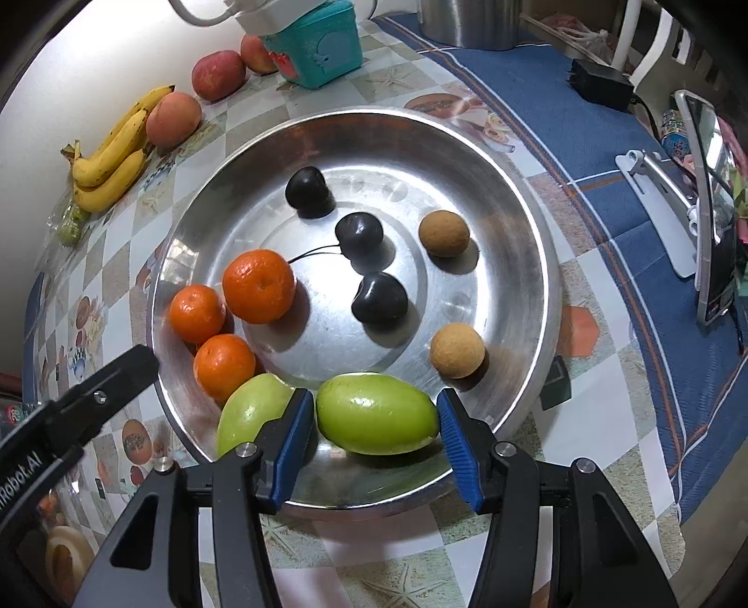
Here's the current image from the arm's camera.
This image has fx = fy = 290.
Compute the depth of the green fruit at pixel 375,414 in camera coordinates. 10.1cm
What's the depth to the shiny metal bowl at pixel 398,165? 16.1cm
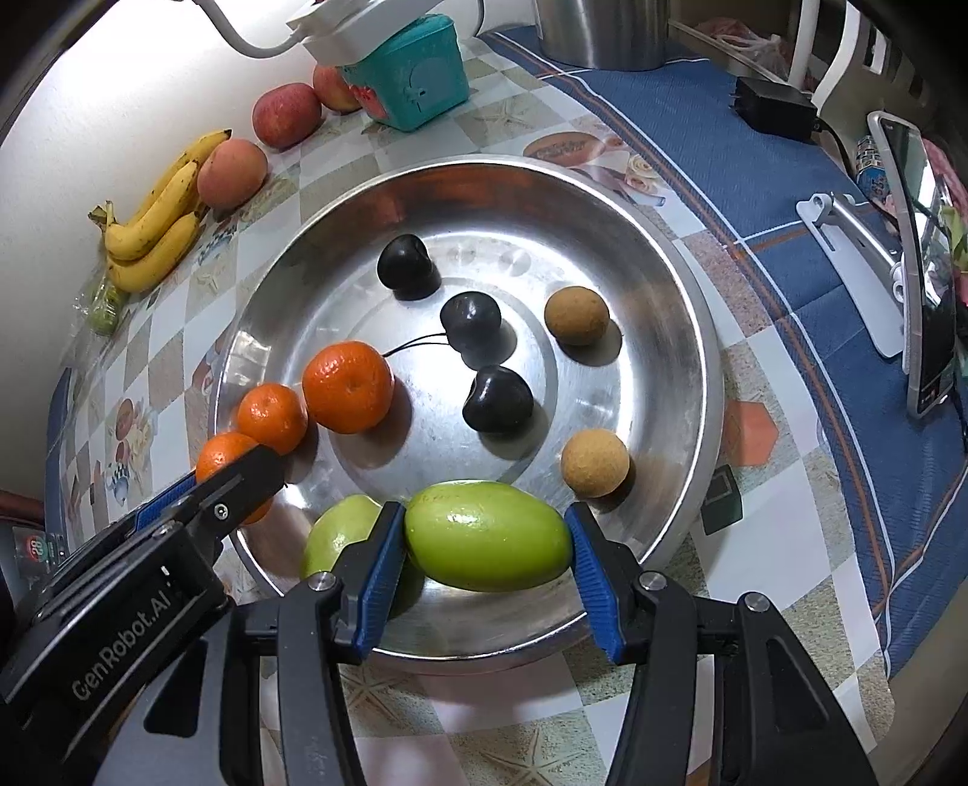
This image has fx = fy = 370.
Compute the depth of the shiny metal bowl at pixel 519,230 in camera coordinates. 16.8cm
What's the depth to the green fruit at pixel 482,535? 10.1cm
